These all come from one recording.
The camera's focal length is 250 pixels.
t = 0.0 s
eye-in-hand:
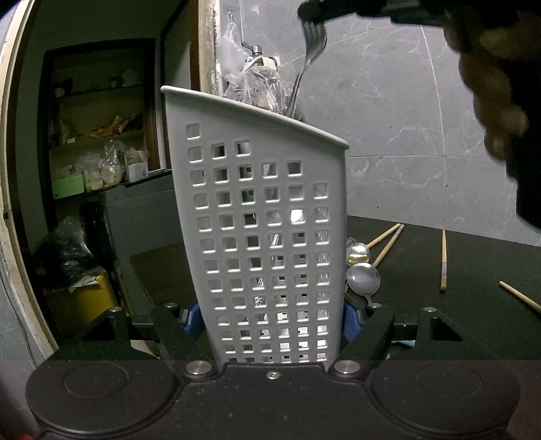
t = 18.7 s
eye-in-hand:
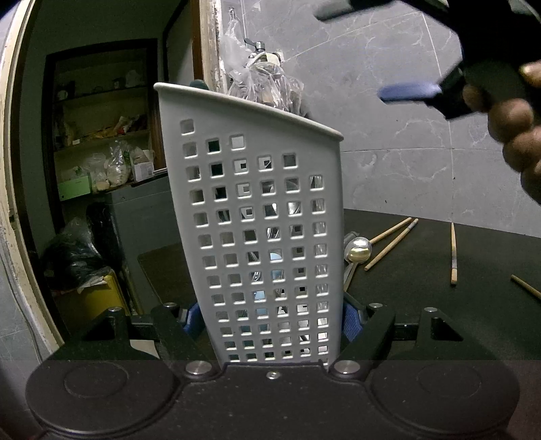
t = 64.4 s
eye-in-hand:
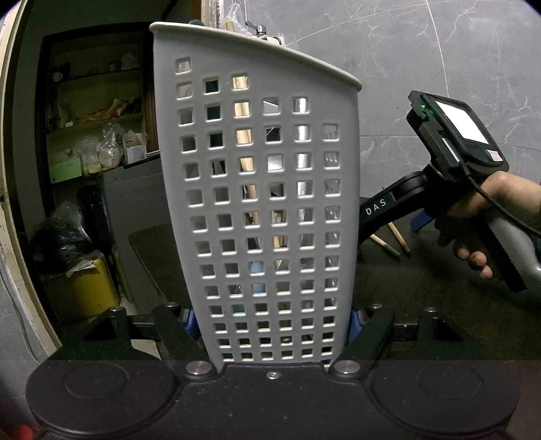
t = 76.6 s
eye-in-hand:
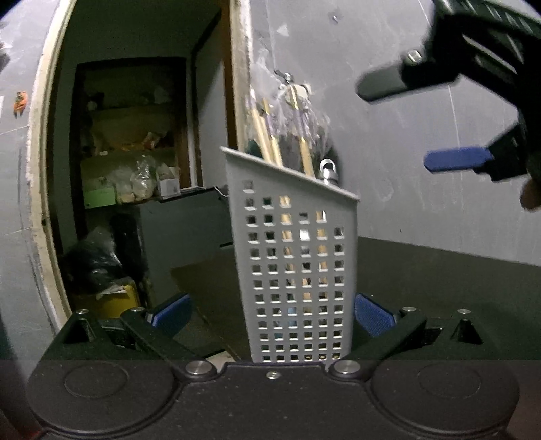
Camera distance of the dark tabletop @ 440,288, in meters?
0.299
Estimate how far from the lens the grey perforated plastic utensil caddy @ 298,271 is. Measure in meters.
0.150
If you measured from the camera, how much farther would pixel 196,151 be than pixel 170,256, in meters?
0.722
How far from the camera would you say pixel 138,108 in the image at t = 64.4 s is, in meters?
1.563
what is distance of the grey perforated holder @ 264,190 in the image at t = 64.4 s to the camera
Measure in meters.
0.083
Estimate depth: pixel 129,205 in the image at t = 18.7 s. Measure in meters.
0.941
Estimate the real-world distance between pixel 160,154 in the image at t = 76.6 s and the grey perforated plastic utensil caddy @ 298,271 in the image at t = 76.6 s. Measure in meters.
2.008
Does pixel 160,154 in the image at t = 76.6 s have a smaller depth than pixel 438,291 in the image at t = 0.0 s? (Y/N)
N
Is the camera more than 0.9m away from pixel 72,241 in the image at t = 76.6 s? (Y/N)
Y
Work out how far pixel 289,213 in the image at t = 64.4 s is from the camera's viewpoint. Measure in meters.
0.086
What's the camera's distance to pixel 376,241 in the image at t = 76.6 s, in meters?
0.582
